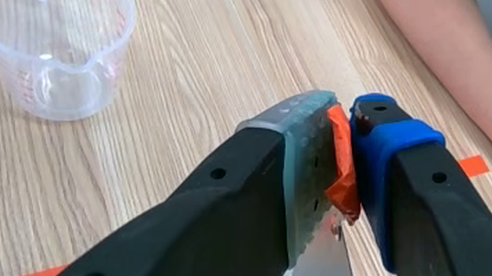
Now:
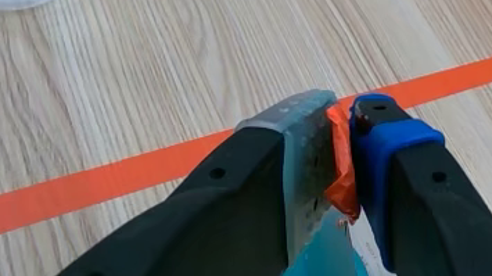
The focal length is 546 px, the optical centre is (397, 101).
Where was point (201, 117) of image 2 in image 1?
hidden
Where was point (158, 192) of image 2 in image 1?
hidden
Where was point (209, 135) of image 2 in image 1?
hidden
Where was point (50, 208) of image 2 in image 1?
out of view
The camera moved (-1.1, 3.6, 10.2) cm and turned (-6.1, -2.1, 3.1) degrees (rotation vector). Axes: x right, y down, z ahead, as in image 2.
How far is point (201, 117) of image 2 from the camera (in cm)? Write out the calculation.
Same point in image 1: hidden, so can't triangulate
Estimated depth ≈ 31.4 cm
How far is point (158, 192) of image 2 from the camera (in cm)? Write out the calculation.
Same point in image 1: hidden, so can't triangulate
Estimated depth ≈ 28.3 cm
